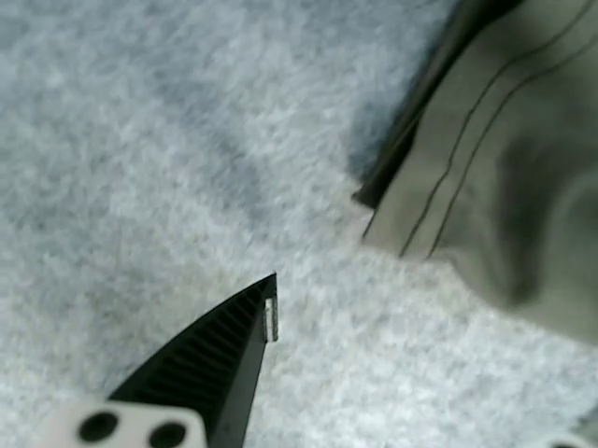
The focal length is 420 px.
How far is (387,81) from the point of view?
0.400 ft

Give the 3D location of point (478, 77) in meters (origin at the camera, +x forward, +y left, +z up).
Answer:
(0.125, -0.055, 0.042)

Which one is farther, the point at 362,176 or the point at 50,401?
the point at 50,401

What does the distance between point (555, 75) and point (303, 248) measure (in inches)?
3.69

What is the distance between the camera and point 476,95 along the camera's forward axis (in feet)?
0.42

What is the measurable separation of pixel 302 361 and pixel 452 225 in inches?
3.31

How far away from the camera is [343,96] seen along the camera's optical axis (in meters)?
0.12

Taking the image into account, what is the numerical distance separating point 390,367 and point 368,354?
0.47 inches

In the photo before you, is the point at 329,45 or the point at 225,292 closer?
the point at 329,45

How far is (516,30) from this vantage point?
0.12 meters

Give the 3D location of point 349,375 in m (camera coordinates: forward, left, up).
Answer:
(0.181, -0.025, -0.066)

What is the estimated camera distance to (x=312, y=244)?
0.15 m

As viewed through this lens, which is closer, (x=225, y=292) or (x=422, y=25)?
(x=422, y=25)

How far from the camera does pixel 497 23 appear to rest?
0.392ft

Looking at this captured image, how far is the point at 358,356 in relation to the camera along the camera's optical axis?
0.575 ft

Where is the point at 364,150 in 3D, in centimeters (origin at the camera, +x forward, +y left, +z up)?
(13.2, -2.3, 2.2)

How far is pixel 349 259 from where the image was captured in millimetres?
151

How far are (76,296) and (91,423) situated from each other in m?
0.11

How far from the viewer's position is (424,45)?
0.12 metres

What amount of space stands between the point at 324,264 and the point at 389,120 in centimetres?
5.5

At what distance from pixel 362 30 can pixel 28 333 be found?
6.74 inches
